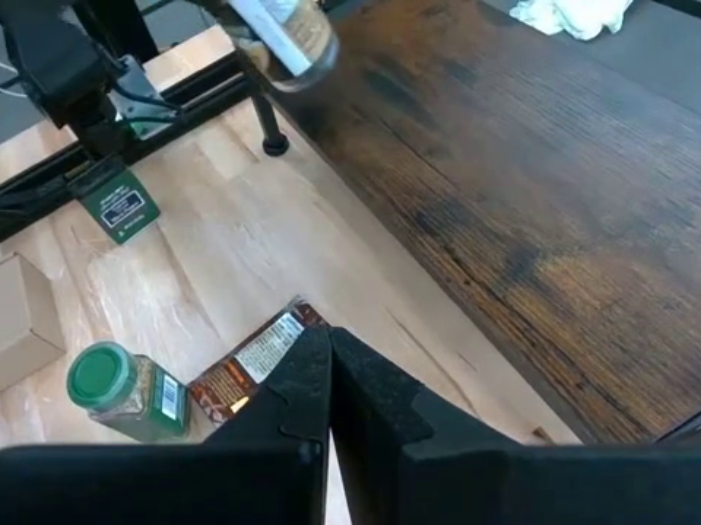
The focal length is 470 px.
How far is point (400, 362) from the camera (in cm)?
37.4
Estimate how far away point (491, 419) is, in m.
0.336
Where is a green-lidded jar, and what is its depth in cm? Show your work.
Pixel: (126, 391)
Opposite edges: (115, 428), (148, 358)
Size in pixels = sqrt((148 - 115)^2 + (428 - 358)^2) = 77 px
Real size ≈ 5.1 cm
Depth = focal length * real size / size in pixels = 470 * 5.1 / 77 = 31.1 cm
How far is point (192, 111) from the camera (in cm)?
58.6
